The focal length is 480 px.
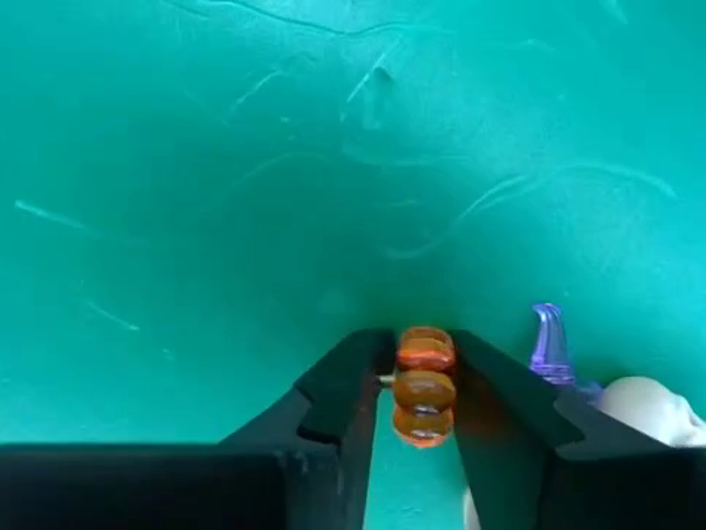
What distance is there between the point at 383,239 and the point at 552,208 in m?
0.034

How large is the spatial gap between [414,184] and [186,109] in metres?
0.041

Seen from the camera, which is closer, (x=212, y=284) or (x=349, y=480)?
(x=349, y=480)

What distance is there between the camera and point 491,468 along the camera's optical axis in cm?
7.6

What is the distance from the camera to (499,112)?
3.39 inches

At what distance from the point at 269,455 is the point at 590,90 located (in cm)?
8.7

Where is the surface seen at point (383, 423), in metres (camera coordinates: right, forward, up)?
(0.007, 0.102, -0.034)

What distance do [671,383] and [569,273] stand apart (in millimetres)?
41

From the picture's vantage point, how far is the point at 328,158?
8.4 cm

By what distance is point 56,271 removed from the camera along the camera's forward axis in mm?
84

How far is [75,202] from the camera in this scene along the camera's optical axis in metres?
0.081

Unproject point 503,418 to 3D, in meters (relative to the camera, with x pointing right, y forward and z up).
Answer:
(0.023, 0.070, -0.023)

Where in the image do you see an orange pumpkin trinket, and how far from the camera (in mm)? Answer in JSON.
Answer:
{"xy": [424, 386], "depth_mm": 86}

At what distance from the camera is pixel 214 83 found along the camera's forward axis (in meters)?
0.079

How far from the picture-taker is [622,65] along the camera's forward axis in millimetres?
87

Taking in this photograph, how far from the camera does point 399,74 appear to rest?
8.2 centimetres

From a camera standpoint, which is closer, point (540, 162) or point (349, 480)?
point (349, 480)
